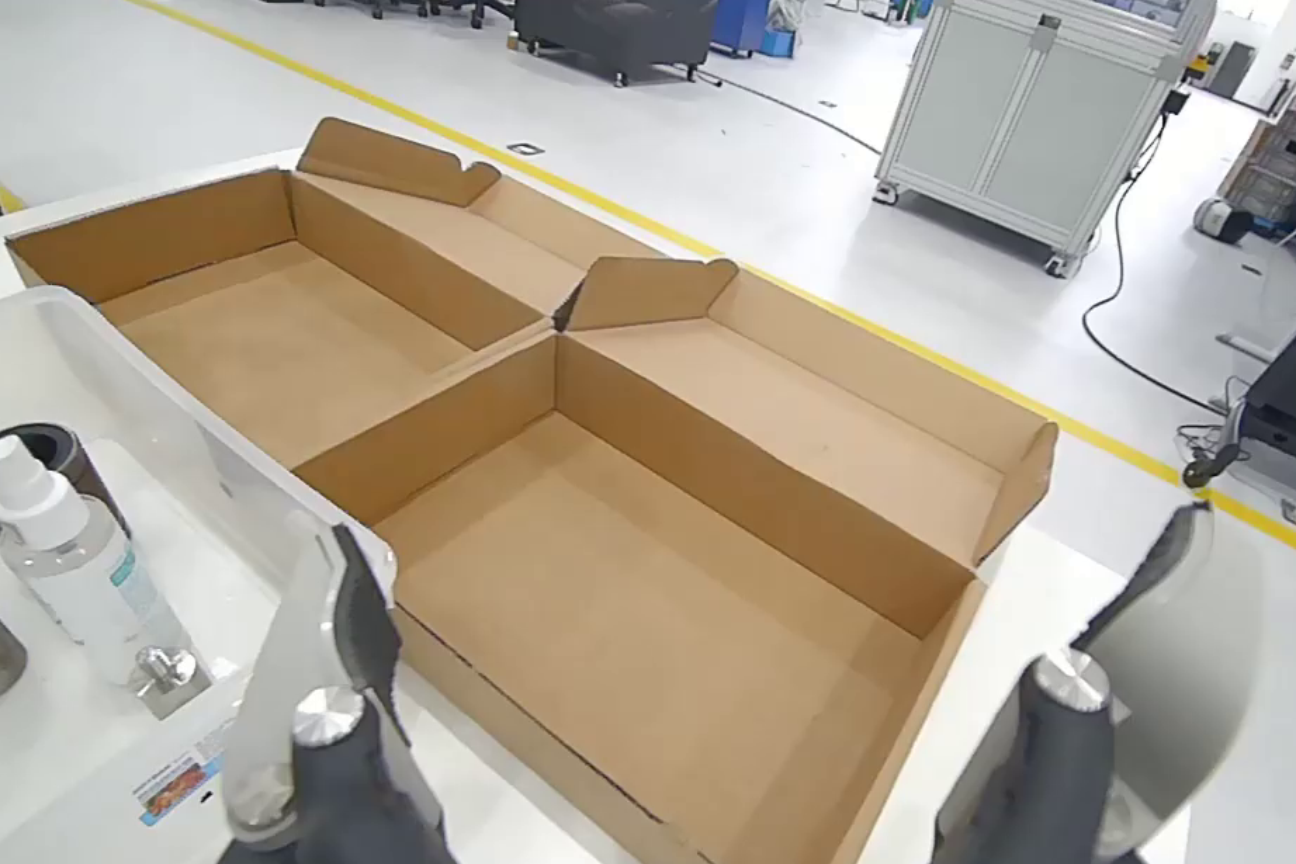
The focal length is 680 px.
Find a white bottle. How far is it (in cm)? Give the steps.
Position in the image: (62, 542)
Edges: (31, 591), (115, 519)
Apparent span = sqrt((115 - 31)**2 + (591 - 519)**2) = 111 px
Physical span ~ 4.3 cm
Distance = focal length * physical span / apparent span = 680 * 4.3 / 111 = 26.3 cm
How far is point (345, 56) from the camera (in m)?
2.865
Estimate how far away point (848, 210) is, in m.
2.664
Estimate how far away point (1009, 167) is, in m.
2.382
